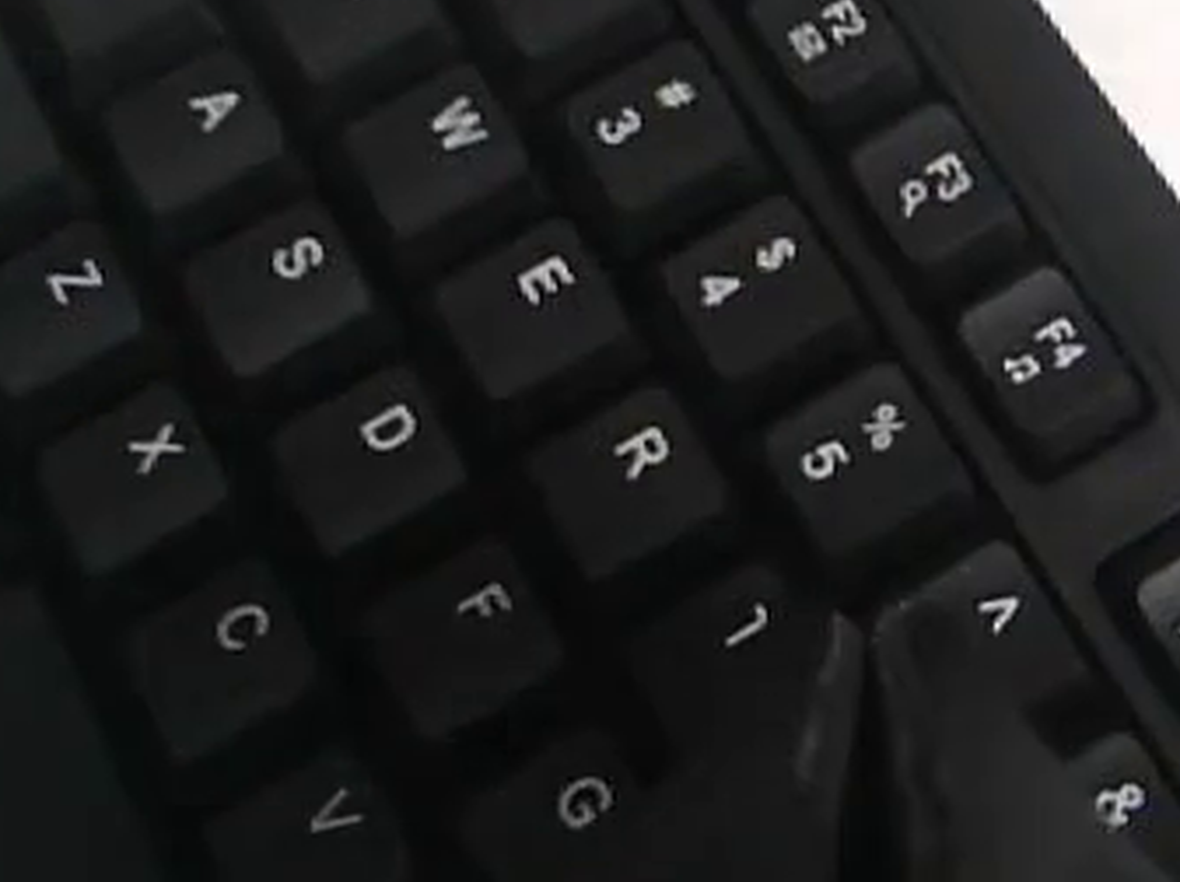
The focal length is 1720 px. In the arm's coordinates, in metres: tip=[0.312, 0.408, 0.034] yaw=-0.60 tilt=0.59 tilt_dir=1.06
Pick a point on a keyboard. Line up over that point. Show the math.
Keyboard: at (428, 218)
Going straight down, the gripper lands at: (870, 818)
Gap right in the picture ~ -0.043 m
Gap up in the picture ~ 0.053 m
Picture right, in the arm's axes = (cos(yaw), sin(yaw)) = (cos(-0.60), sin(-0.60)) = (0.825, -0.565)
Picture up, in the arm's axes = (-sin(yaw), cos(yaw)) = (0.565, 0.825)
Move = gap right * picture right + gap up * picture up = -0.043 * (0.825, -0.565) + 0.053 * (0.565, 0.825) = (-0.006, 0.068) m
New position = tip + move = (0.312, 0.408) + (-0.006, 0.068) = (0.306, 0.476) m
Length of the move = sqrt((-0.006)**2 + 0.068**2) = 0.068 m
Lined up before the move (within 0.02 m)? 0.068 >= 0.02, so no
